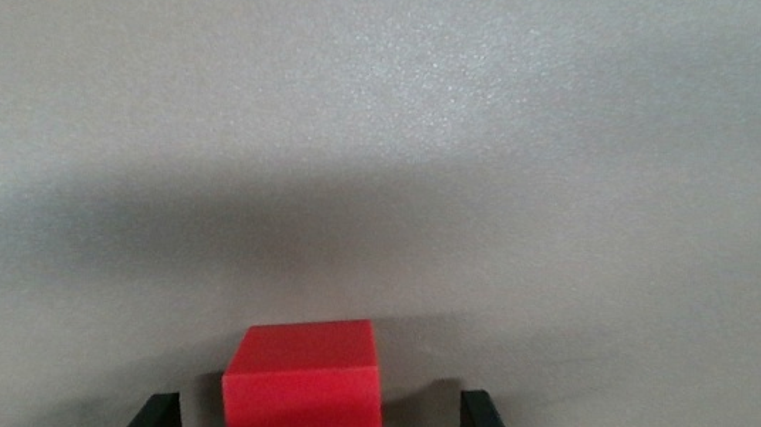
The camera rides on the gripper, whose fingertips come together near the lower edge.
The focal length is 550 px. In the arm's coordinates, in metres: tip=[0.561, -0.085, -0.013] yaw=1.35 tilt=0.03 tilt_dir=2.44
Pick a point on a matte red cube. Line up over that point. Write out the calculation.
Matte red cube: at (305, 417)
Going straight down, the gripper lands at: (320, 407)
Gap right in the image ≈ -0.002 m
Gap up in the image ≈ 0.016 m
Image right, in the arm's axes = (cos(yaw), sin(yaw)) = (cos(1.35), sin(1.35)) = (0.219, 0.976)
Image up, in the arm's axes = (-sin(yaw), cos(yaw)) = (-0.976, 0.219)
Move = gap right × image right + gap up × image up = -0.002 × (0.219, 0.976) + 0.016 × (-0.976, 0.219) = (-0.016, 0.002) m
New position = tip + move = (0.561, -0.085) + (-0.016, 0.002) = (0.545, -0.083) m
Distance to move = √((-0.016)² + 0.002²) = 0.016 m
Lined up before the move (within 0.02 m)? 0.016 < 0.02, so yes
